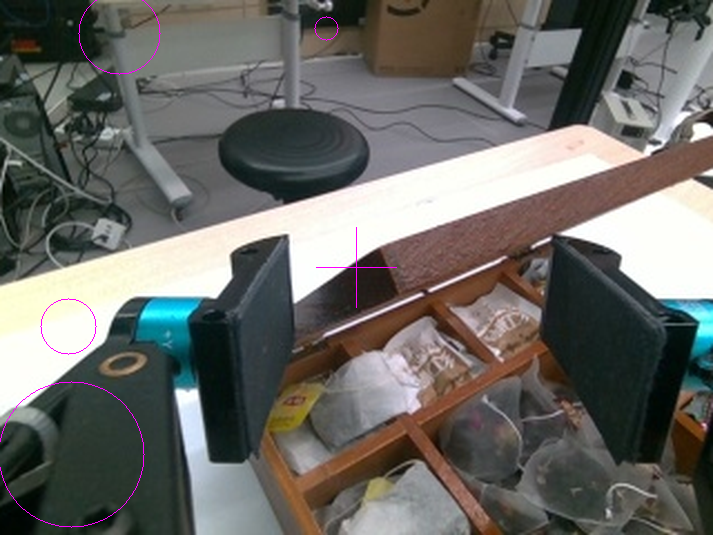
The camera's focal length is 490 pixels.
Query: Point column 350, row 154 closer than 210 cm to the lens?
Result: Yes.
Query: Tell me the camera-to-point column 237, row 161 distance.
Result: Roughly 96.6 cm.
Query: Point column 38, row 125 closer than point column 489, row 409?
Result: No.
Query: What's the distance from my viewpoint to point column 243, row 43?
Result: Roughly 173.0 cm.
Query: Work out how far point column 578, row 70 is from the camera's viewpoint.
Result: Roughly 131.5 cm.
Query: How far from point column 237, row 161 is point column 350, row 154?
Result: Roughly 22.9 cm.
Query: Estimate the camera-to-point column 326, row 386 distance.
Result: Roughly 24.8 cm.
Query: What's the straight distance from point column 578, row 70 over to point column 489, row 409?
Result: Roughly 135.5 cm.
